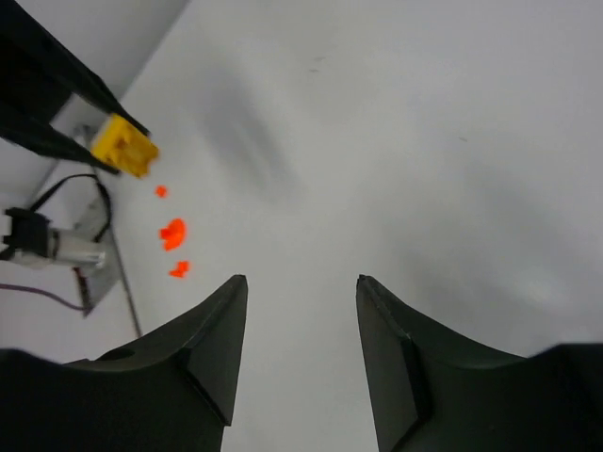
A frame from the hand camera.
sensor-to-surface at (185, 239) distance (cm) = 55.8
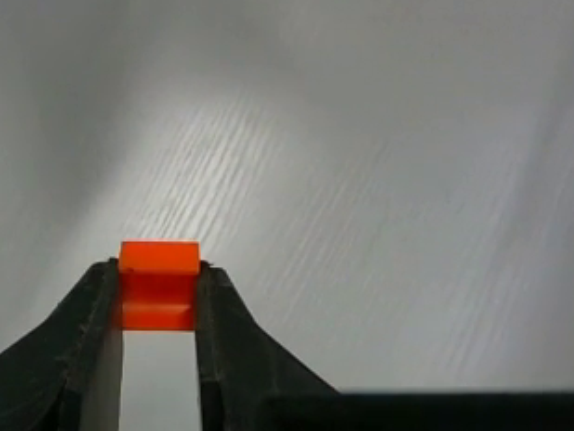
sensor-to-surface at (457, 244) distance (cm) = 36.7
